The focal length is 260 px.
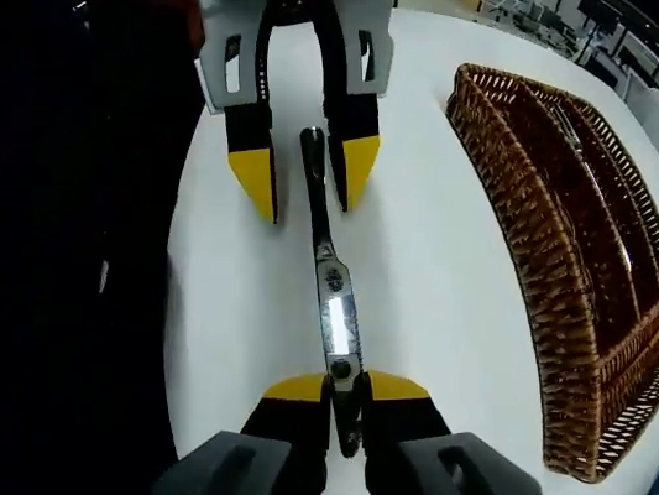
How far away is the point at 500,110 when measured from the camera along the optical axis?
0.681 feet

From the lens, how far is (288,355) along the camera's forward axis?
0.460 feet

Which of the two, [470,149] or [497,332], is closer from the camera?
[497,332]

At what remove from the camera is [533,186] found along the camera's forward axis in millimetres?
123

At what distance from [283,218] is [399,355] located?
114 millimetres

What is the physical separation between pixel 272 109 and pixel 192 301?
183 mm

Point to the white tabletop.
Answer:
[440, 277]

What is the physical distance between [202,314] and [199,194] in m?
0.09

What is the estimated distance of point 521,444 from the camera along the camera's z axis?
104 millimetres

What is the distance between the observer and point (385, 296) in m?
0.15

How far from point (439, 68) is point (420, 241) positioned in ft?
0.83

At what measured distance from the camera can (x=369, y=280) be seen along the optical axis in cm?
15.5

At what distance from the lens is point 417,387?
0.09m

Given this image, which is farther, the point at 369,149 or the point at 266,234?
the point at 266,234

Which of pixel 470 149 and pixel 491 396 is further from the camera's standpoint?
pixel 470 149

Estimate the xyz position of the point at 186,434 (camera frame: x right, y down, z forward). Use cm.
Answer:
(-9.7, 12.1, 11.9)

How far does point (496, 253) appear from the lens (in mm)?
159

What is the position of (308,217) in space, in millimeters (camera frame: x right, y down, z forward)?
(-14, -20, 173)
